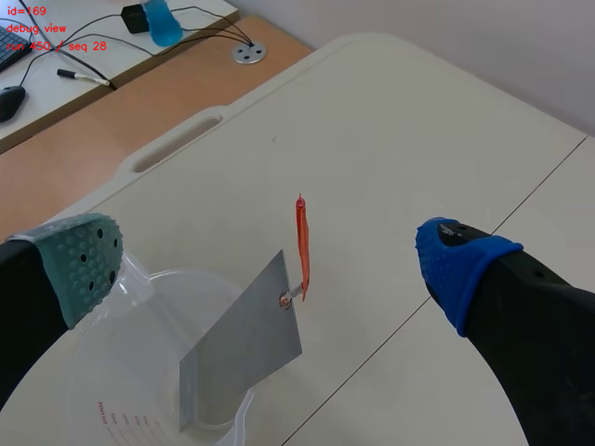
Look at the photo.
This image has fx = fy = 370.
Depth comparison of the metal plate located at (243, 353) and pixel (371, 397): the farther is pixel (371, 397).
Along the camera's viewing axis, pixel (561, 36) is 41.5 cm out.
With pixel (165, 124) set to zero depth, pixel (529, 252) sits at -41.7 cm.
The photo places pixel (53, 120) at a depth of 72.6 cm.
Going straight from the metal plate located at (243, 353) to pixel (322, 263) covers 12.8 cm.
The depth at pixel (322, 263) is 28.4 cm.
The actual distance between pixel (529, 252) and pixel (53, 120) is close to 84.5 cm.
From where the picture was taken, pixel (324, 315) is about 26.3 cm away.
